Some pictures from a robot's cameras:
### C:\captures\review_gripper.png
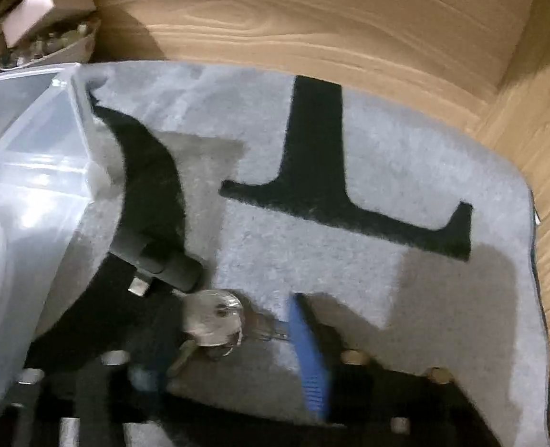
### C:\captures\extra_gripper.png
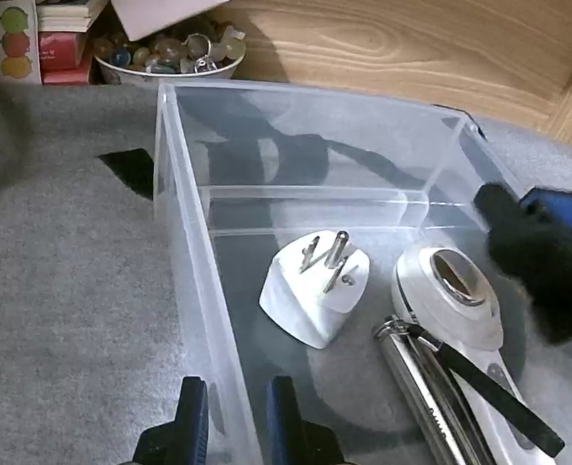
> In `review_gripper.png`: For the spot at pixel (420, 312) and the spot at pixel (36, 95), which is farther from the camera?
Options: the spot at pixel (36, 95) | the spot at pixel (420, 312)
the spot at pixel (420, 312)
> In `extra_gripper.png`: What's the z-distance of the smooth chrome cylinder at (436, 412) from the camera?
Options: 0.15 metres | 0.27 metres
0.15 metres
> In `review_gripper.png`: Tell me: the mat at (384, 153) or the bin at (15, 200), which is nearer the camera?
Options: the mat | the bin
the bin
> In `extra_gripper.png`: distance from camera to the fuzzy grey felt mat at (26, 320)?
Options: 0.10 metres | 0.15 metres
0.15 metres
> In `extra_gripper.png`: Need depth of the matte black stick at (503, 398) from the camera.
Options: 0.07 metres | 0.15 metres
0.15 metres
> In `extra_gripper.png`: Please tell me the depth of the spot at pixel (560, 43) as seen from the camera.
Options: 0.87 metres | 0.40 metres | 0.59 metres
0.40 metres
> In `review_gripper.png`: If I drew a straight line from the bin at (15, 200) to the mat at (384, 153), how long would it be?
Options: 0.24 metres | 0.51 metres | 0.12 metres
0.24 metres
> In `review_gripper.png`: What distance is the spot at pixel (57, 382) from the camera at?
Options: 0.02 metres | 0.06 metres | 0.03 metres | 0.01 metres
0.06 metres
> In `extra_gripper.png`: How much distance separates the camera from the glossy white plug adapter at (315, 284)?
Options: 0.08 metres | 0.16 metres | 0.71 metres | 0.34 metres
0.16 metres
